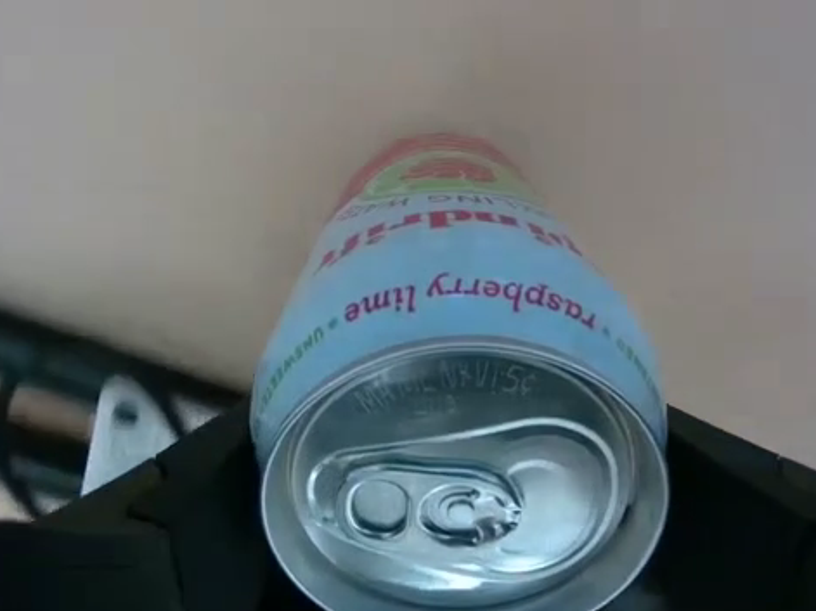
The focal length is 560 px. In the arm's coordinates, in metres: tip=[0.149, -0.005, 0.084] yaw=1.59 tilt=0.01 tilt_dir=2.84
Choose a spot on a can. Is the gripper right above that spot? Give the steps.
Can: at (458, 416)
Where the gripper would land: (448, 414)
Offset right in the picture ≈ -0.002 m
Offset up in the picture ≈ 0.018 m
Picture right, in the arm's axes = (cos(yaw), sin(yaw)) = (cos(1.59), sin(1.59)) = (-0.019, 1.000)
Picture up, in the arm's axes = (-sin(yaw), cos(yaw)) = (-1.000, -0.019)
Move = offset right × picture right + offset up × picture up = -0.002 × (-0.019, 1.000) + 0.018 × (-1.000, -0.019) = (-0.018, -0.002) m
Goal = tip + move = (0.149, -0.005) + (-0.018, -0.002) = (0.131, -0.007) m
Length of the move = √((-0.018)² + (-0.002)²) = 0.018 m
Lined up (within 0.02 m)? 0.018 < 0.02, so yes
